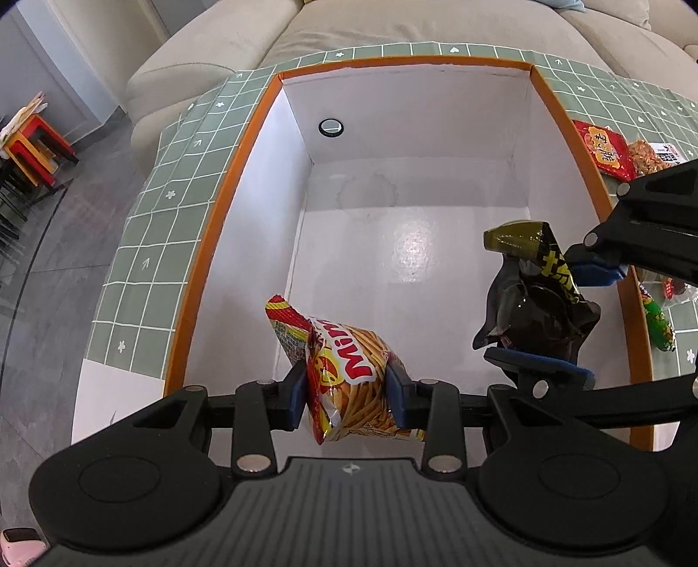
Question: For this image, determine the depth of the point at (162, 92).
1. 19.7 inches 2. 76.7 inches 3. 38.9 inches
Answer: 1

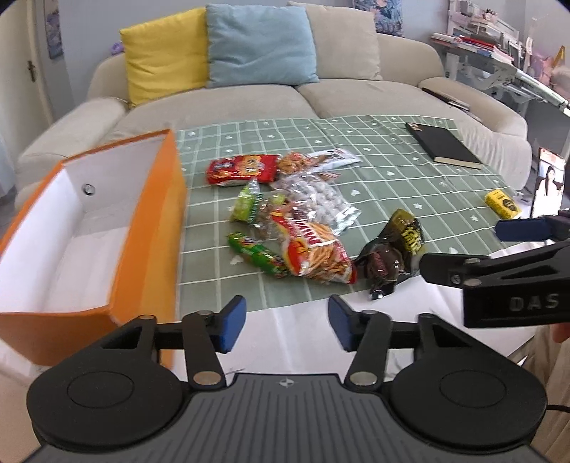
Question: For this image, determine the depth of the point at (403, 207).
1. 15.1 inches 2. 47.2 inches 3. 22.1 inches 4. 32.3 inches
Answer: 1

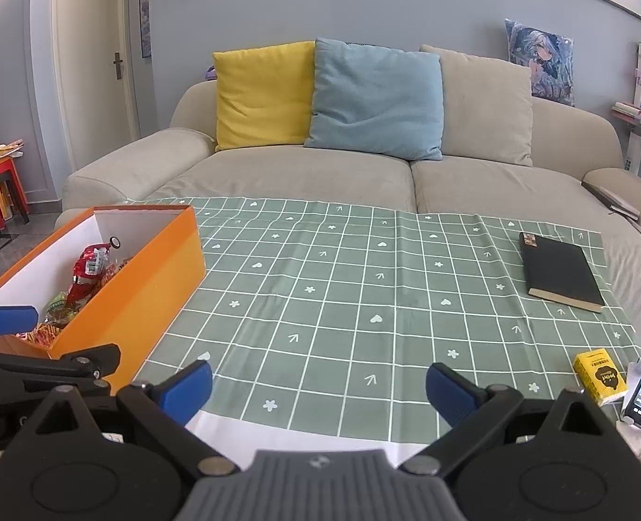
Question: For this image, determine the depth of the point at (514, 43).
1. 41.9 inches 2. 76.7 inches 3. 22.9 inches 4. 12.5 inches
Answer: 1

